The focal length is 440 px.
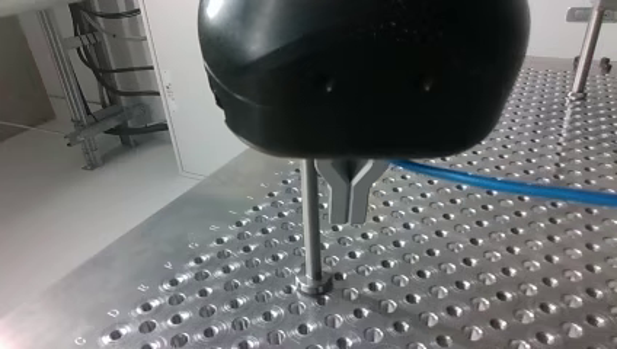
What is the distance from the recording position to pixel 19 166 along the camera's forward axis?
200.9cm

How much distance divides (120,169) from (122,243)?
1799 mm

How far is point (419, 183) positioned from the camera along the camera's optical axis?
0.32 m

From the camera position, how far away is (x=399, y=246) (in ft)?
0.87

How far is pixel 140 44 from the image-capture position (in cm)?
185.9

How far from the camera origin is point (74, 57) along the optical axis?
1.84 metres

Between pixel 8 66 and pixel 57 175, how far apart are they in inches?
29.62

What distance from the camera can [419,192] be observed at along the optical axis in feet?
1.02

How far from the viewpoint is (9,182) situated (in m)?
1.88

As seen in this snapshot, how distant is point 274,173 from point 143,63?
5.853ft

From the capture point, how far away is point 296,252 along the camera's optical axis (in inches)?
10.31

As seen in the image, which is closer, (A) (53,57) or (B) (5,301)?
(B) (5,301)

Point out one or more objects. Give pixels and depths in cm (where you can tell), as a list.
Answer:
- blue cable (511, 188)
- post (313, 224): 21.3 cm

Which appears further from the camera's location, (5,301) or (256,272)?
(5,301)

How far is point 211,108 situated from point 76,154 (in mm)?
906

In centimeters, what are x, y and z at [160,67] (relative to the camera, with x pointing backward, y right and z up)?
(-158.4, -54.1, 41.7)

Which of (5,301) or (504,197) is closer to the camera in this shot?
(504,197)

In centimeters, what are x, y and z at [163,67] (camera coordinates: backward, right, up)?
(-157.9, -52.9, 41.6)
